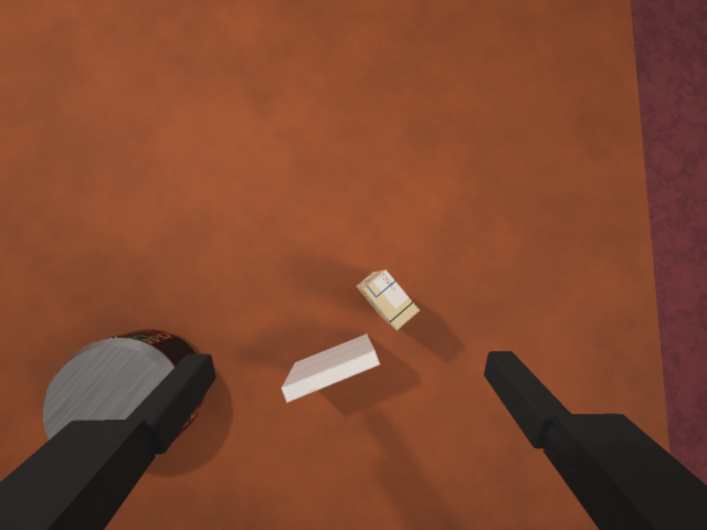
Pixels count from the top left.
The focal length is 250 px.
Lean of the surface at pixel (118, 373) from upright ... 90 degrees
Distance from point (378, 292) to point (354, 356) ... 4.7cm
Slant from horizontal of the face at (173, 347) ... 90 degrees
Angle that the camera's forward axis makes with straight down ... 4 degrees
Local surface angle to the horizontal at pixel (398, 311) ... 0 degrees
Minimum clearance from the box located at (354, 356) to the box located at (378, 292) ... 1.8cm
